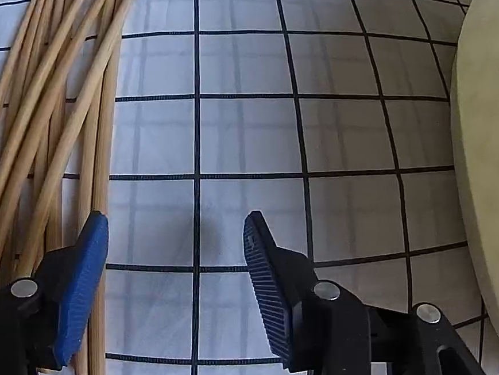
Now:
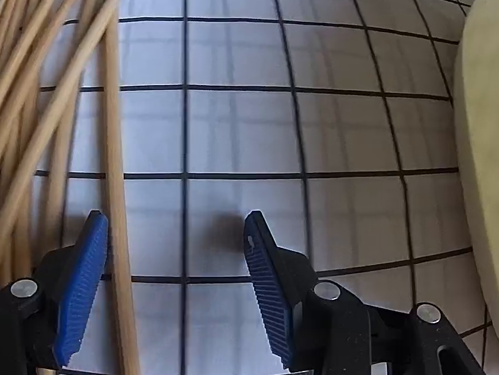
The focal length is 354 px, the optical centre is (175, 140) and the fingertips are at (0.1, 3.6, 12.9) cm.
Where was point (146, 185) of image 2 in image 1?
[157, 185]
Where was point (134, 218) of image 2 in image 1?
[146, 214]
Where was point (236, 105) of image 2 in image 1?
[243, 111]
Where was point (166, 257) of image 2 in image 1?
[177, 249]
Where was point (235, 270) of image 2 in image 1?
[241, 260]
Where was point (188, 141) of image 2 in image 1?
[199, 145]
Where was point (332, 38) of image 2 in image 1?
[334, 45]
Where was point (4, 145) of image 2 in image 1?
[36, 151]
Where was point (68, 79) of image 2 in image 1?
[86, 90]
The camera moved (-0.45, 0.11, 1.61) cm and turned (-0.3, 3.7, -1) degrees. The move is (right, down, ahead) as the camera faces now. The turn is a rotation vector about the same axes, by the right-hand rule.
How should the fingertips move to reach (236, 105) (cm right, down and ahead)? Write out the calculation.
In image 1: (243, 111)
Lens distortion: small
With the camera's turn undone = (243, 111) rotated by (0.3, -3.7, 1) degrees = (220, 110)
Disparity in x = 220 − 236 = -16 px
Pixels from centre = 220 − 175 = 45 px
Depth = (focal length × move right − pixels from centre × move ahead) ÷ disparity = (354 × (-0.45) − 45 × 1.61) ÷ (-16) = (-159.3 − 72.45) ÷ (-16) = -231.75 ÷ (-16) = 14.5 cm
Right of the camera = (x − centre x) × depth ÷ focal length = (236 − 175) × 14.5 ÷ 354 = 2.5 cm
Down from the camera = (y − centre y) × depth ÷ focal length = (105 − 140) × 14.5 ÷ 354 = -1.4 cm
Offset = (right, down, depth) − fingertips = (2.5, -1.4, 14.5) − (0.1, 3.6, 12.9) = (2.4, -5.0, 1.6) cm
Between the fingers? no
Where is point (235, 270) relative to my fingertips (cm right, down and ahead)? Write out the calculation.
In image 1: (241, 260)
Lens distortion: small
With the camera's turn undone = (241, 260) rotated by (0.3, -3.7, 1) degrees = (215, 258)
Disparity in x = 215 − 235 = -20 px
Pixels from centre = 215 − 175 = 40 px
Depth = (focal length × move right − pixels from centre × move ahead) ÷ disparity = (354 × (-0.45) − 40 × 1.61) ÷ (-20) = (-159.3 − 64.4) ÷ (-20) = -223.7 ÷ (-20) = 11.2 cm
Right of the camera ≈ 2.0 cm
Down from the camera ≈ 4.3 cm
Offset = (right, down, depth) − fingertips = (2.0, 4.3, 11.2) − (0.1, 3.6, 12.9) = (1.9, 0.7, -1.7) cm
Between the fingers? yes
